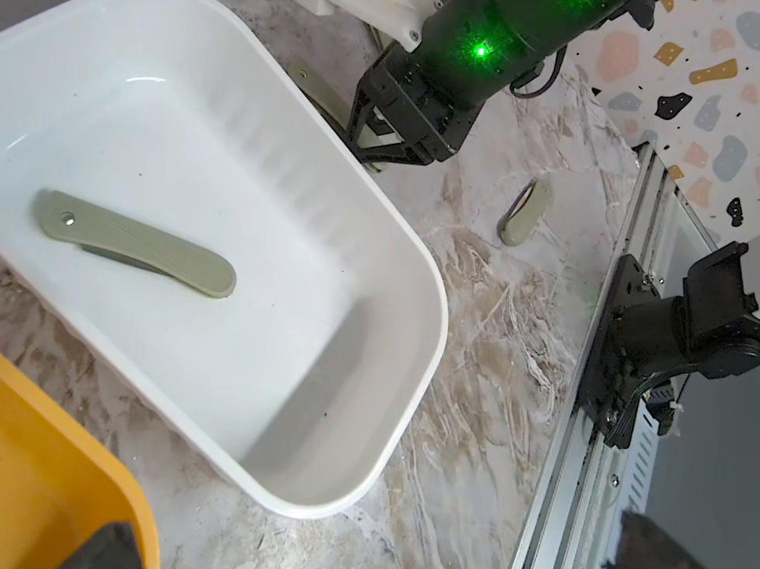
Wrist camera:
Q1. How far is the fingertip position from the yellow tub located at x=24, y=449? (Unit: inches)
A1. 7.7 inches

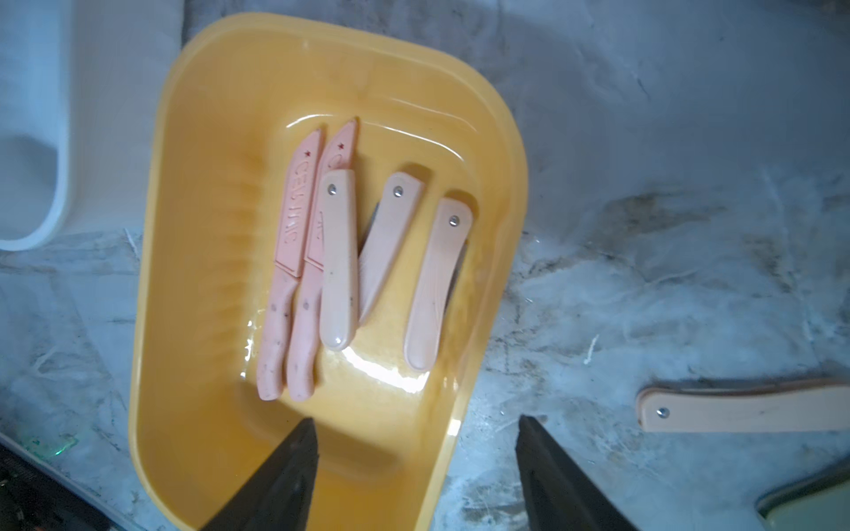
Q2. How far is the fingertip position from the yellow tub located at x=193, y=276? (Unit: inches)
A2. 5.9 inches

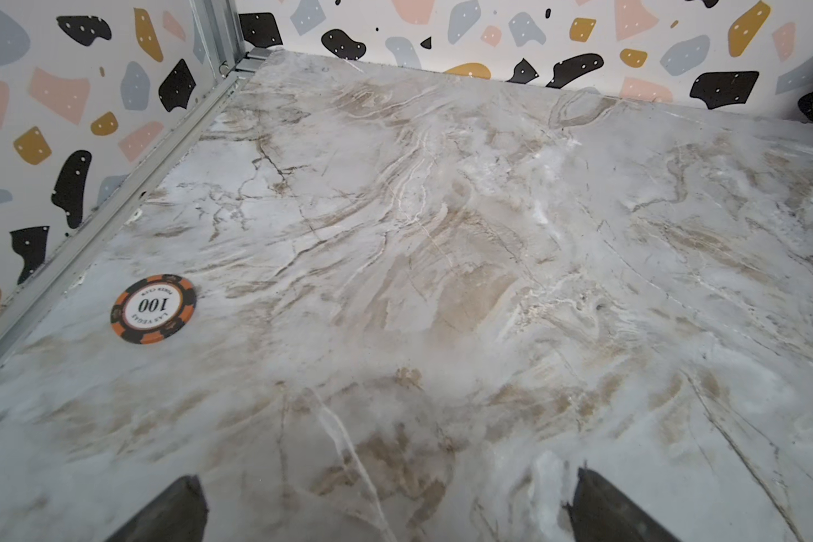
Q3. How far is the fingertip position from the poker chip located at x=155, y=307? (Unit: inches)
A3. 6.3 inches

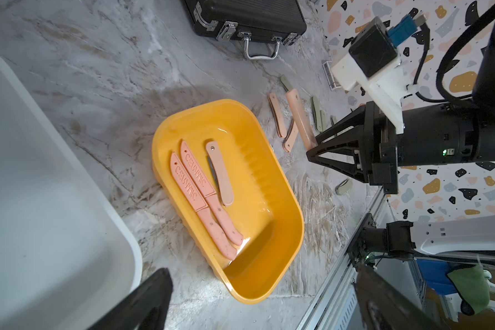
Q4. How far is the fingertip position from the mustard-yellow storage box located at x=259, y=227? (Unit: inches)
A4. 9.5 inches

